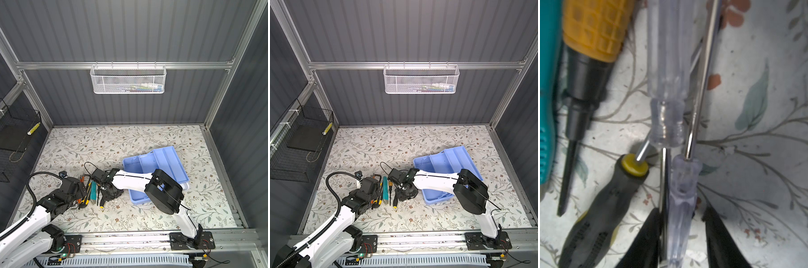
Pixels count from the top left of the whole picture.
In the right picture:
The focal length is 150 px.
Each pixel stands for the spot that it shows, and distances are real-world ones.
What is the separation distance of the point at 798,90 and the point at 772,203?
0.061 m

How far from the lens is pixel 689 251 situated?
0.352 ft

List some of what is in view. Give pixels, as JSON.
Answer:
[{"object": "clear-handled screwdriver", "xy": [683, 197]}]

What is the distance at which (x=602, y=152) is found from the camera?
93 millimetres

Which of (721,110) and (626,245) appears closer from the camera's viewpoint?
(721,110)

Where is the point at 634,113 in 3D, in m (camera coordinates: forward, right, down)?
(0.083, -0.021, -0.010)

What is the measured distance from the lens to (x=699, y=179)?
0.089m

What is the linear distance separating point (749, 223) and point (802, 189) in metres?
0.036

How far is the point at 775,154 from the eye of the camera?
77 millimetres

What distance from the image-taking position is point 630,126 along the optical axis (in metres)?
0.085

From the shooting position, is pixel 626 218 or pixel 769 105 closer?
pixel 769 105

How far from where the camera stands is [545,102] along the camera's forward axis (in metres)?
0.080

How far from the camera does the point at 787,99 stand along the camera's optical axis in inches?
2.68

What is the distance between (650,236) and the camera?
0.236 ft

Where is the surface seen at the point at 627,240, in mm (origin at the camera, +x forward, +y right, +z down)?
(113, -33, 72)

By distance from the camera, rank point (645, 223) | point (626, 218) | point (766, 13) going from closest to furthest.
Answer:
point (766, 13), point (645, 223), point (626, 218)

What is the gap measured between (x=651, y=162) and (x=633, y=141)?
16 mm

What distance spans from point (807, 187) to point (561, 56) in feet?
0.483
